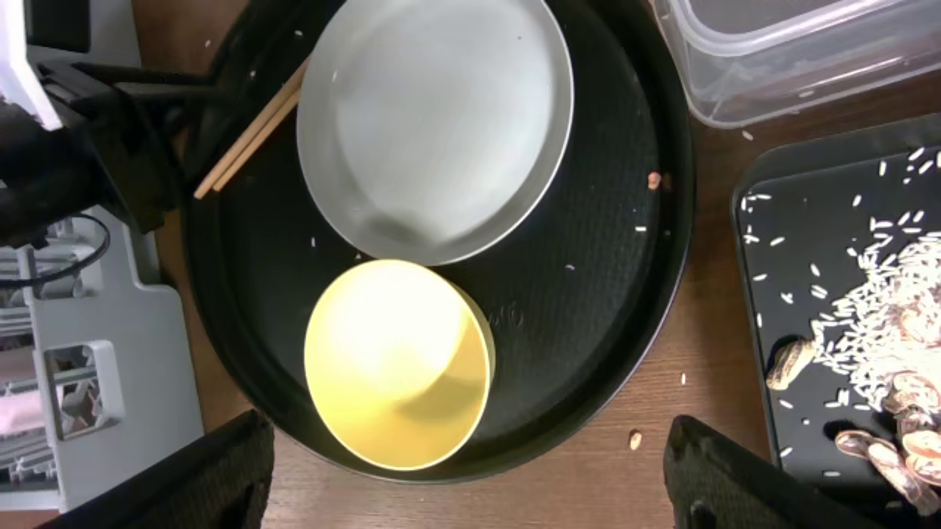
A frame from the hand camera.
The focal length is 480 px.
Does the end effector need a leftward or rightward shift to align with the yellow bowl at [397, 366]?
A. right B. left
B.

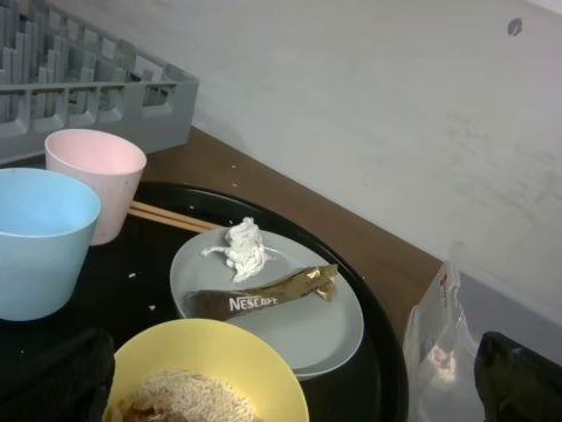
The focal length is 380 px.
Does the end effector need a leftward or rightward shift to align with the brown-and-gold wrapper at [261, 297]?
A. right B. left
B.

